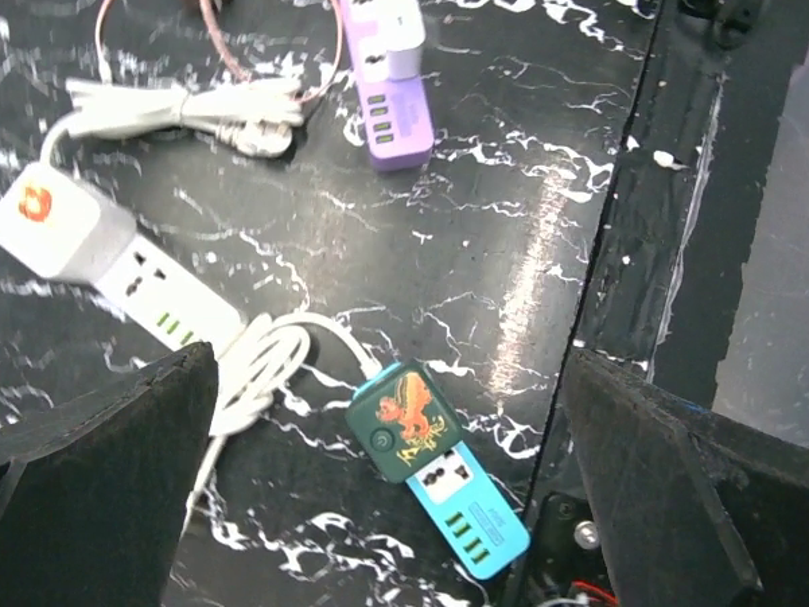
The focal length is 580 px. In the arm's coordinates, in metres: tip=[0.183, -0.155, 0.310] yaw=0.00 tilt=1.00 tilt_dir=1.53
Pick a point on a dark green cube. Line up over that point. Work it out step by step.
Dark green cube: at (401, 419)
Going straight down, the gripper lands at: (368, 361)
Gap right in the picture: about 0.019 m
Gap up in the picture: about -0.035 m
Picture right, in the arm's axes = (cos(yaw), sin(yaw)) = (cos(0.00), sin(0.00)) = (1.000, 0.000)
Picture up, in the arm's axes = (-sin(yaw), cos(yaw)) = (0.000, 1.000)
Move = gap right * picture right + gap up * picture up = 0.019 * (1.000, 0.000) + (-0.035) * (0.000, 1.000) = (0.019, -0.035) m
New position = tip + move = (0.183, -0.155) + (0.019, -0.035) = (0.202, -0.190) m
Length of the move = sqrt(0.019^2 + (-0.035)^2) = 0.040 m
Lined up before moving (within 0.02 m)? 0.040 >= 0.02, so no
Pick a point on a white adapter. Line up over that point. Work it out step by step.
White adapter: at (401, 28)
Going straight down, the gripper lands at: (368, 361)
Gap right in the picture: about 0.019 m
Gap up in the picture: about 0.226 m
Picture right, in the arm's axes = (cos(yaw), sin(yaw)) = (cos(0.00), sin(0.00)) = (1.000, 0.000)
Picture up, in the arm's axes = (-sin(yaw), cos(yaw)) = (0.000, 1.000)
Move = gap right * picture right + gap up * picture up = 0.019 * (1.000, 0.000) + 0.226 * (0.000, 1.000) = (0.019, 0.226) m
New position = tip + move = (0.183, -0.155) + (0.019, 0.226) = (0.202, 0.071) m
Length of the move = sqrt(0.019^2 + 0.226^2) = 0.227 m
Lined up before moving (within 0.02 m)? 0.227 >= 0.02, so no
